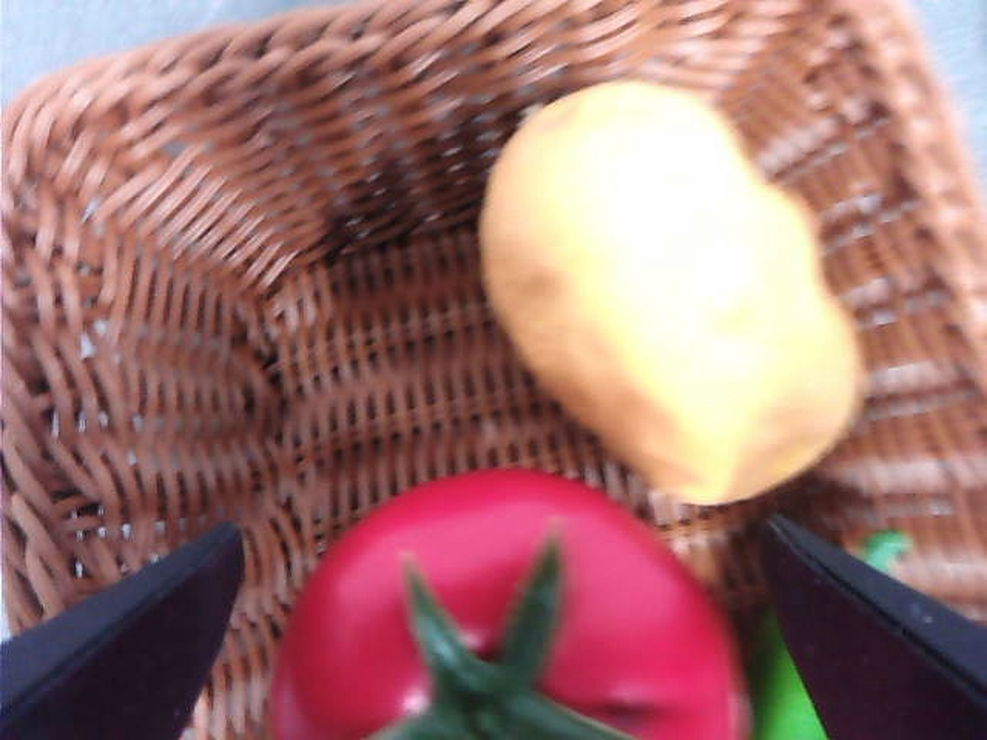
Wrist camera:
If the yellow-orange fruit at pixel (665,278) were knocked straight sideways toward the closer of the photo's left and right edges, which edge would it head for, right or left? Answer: right
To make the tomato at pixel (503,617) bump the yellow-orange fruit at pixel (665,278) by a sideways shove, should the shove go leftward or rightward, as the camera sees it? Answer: rightward
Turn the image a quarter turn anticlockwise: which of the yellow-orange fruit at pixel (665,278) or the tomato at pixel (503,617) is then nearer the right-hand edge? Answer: the tomato
